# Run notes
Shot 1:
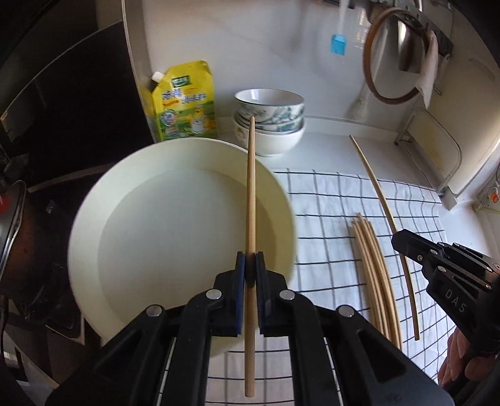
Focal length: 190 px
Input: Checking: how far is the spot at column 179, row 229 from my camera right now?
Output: roughly 24.4 cm
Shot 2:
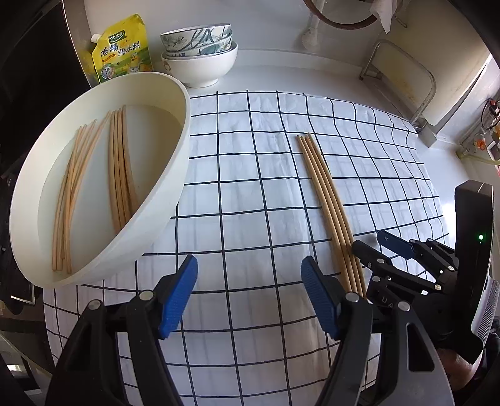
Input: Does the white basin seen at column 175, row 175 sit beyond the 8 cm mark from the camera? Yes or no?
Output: yes
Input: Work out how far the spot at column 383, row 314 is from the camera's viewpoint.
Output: roughly 6.3 cm
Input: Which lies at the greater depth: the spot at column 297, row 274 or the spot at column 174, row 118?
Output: the spot at column 174, row 118
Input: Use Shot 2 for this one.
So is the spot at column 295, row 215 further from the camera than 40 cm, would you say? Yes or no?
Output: no
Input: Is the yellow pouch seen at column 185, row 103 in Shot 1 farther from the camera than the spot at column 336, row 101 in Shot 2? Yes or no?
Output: yes
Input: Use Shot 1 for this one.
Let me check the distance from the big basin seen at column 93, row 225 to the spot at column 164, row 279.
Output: roughly 14.2 cm
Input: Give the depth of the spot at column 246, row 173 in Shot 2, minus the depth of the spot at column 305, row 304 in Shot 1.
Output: 15.2 cm
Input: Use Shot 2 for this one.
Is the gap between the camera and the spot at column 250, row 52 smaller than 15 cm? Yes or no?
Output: no
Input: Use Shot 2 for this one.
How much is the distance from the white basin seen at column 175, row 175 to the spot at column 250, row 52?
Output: roughly 37.1 cm
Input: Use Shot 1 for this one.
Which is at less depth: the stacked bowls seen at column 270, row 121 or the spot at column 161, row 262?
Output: the spot at column 161, row 262
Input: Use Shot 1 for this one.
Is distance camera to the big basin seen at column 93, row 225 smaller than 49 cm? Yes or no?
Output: yes
